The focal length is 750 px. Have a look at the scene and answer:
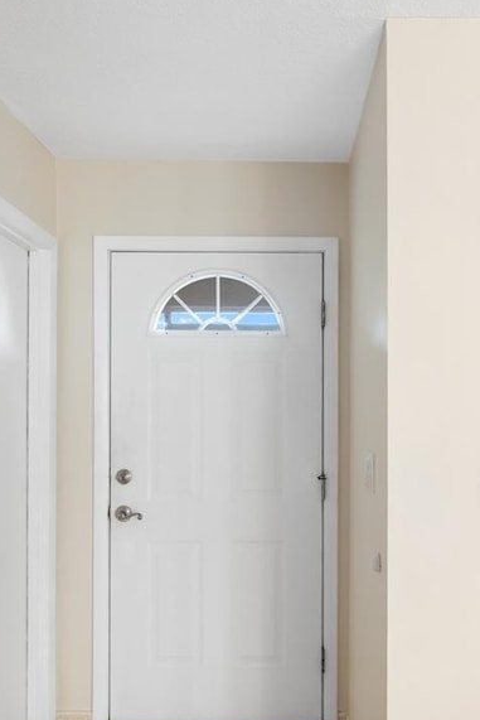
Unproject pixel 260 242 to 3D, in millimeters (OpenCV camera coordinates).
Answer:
(90, -498, 3239)

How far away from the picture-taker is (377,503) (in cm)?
218

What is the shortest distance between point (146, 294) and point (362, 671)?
5.76 ft

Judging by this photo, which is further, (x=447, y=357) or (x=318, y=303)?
(x=318, y=303)

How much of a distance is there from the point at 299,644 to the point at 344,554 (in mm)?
435

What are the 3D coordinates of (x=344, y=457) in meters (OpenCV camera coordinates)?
(0.45, 0.41, 3.14)

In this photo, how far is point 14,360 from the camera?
9.73ft

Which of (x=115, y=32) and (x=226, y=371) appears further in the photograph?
(x=226, y=371)

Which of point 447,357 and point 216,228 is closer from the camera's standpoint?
point 447,357

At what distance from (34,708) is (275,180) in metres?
2.42

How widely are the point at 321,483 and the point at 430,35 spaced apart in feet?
5.88

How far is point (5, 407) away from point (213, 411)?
836 millimetres

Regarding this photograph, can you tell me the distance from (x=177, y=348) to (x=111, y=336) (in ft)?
0.94

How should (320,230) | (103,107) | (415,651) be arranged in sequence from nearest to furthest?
(415,651)
(103,107)
(320,230)

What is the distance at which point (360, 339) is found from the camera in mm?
2683

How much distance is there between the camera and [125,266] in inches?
129

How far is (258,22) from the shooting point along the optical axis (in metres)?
2.10

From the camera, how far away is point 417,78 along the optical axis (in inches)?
79.9

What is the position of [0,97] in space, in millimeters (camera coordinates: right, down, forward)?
(-811, -889, 2689)

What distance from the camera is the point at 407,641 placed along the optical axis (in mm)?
1938

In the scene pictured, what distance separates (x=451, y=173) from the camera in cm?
201

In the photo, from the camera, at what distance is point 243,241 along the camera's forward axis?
324 cm

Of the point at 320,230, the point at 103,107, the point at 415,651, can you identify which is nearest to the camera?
the point at 415,651
